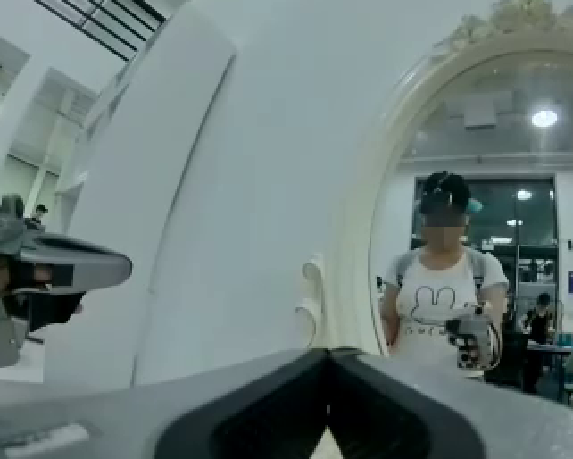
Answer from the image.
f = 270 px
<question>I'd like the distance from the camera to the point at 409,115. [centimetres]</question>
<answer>around 35.2 centimetres</answer>
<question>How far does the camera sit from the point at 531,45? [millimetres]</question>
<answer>around 252 millimetres</answer>
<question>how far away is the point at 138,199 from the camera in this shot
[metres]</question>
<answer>around 0.720 metres</answer>
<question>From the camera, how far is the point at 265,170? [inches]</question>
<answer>around 22.8 inches</answer>
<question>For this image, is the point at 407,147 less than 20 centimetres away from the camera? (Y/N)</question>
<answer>N</answer>
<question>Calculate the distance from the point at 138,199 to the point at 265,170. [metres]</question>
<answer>around 0.395 metres</answer>
